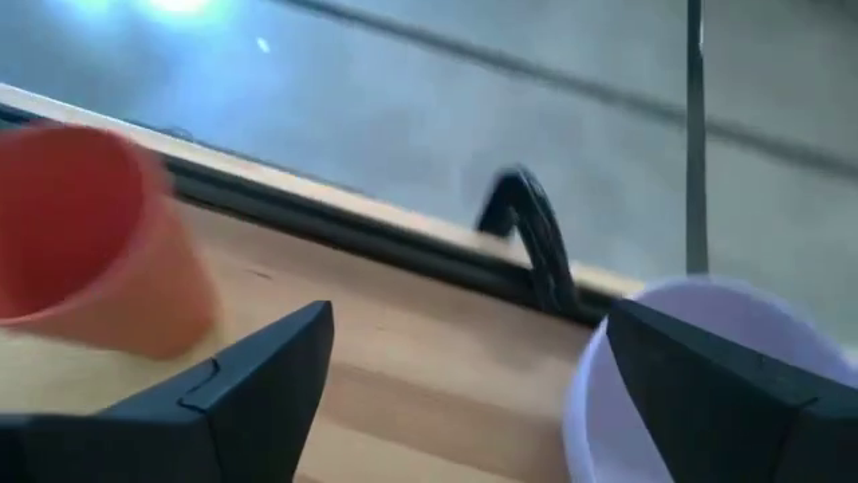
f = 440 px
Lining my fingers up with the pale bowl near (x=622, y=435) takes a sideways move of 88 millimeters to the right.
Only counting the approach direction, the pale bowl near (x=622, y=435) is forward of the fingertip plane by 86 millimeters.
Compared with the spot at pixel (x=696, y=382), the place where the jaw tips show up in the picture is higher.
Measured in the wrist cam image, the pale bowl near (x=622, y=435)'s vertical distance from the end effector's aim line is 122 millimeters down.
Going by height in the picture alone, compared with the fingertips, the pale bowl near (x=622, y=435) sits lower.
